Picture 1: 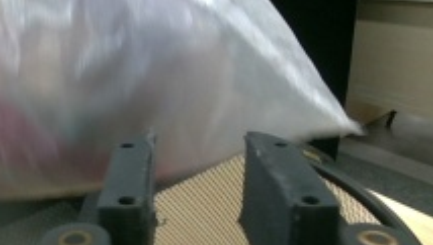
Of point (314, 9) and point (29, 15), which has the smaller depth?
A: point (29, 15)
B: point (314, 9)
A
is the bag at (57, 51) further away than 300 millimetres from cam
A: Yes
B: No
B
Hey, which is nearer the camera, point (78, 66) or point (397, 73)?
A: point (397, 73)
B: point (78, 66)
B
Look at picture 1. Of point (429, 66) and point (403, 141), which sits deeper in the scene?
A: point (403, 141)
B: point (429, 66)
A
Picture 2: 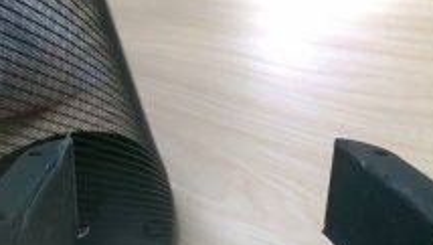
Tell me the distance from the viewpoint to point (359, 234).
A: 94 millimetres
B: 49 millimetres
A
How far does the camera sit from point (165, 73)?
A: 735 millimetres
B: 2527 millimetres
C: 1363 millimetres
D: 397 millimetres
D
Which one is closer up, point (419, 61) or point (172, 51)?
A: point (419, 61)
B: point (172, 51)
A
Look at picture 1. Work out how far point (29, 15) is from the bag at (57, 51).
13 millimetres
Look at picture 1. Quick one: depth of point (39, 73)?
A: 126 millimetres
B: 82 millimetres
A
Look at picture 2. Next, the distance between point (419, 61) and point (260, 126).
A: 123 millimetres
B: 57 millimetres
A
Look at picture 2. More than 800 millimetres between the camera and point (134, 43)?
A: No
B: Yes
A
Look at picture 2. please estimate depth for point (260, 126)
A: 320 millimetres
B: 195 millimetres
A
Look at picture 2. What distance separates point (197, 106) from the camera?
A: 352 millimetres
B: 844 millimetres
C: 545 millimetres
A
